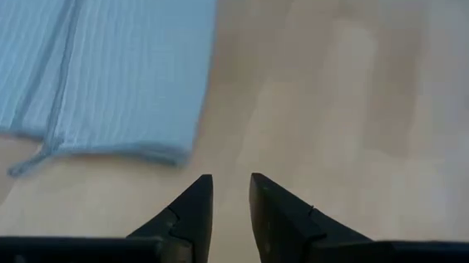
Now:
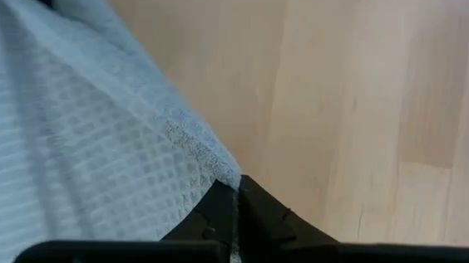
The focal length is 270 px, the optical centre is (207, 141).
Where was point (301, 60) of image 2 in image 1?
[296, 67]
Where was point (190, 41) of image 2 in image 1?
[224, 40]
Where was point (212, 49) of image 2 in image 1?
[237, 48]
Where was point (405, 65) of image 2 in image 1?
[374, 87]
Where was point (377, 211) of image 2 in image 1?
[347, 182]
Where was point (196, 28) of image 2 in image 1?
[229, 35]
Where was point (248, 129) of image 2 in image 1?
[252, 98]
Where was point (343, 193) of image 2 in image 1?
[319, 161]
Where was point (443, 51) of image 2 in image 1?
[405, 86]
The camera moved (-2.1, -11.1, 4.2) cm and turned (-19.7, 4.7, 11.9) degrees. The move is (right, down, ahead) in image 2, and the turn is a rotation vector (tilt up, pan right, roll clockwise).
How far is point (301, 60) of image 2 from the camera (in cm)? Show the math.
In image 1: (296, 67)
Lens distortion: small
With the camera's turn undone = (296, 67) rotated by (19.7, -4.7, -11.9) degrees = (256, -63)
Shift in y = -63 − 60 = -123 px
Pixels from centre = -63 − 141 = -204 px
Depth = (focal length × move down − pixels from centre × move ahead) ÷ shift = (270 × (-11.1) − (-204) × 4.2) ÷ (-123) = (-2997 − (-856.8)) ÷ (-123) = -2140.2 ÷ (-123) = 17.4 cm
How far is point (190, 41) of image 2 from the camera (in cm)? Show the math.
In image 1: (224, 40)
Lens distortion: small
With the camera's turn undone = (224, 40) rotated by (19.7, -4.7, -11.9) degrees = (166, -86)
Shift in y = -86 − 41 = -127 px
Pixels from centre = -86 − 141 = -227 px
Depth = (focal length × move down − pixels from centre × move ahead) ÷ shift = (270 × (-11.1) − (-227) × 4.2) ÷ (-127) = (-2997 − (-953.4)) ÷ (-127) = -2043.6 ÷ (-127) = 16.1 cm
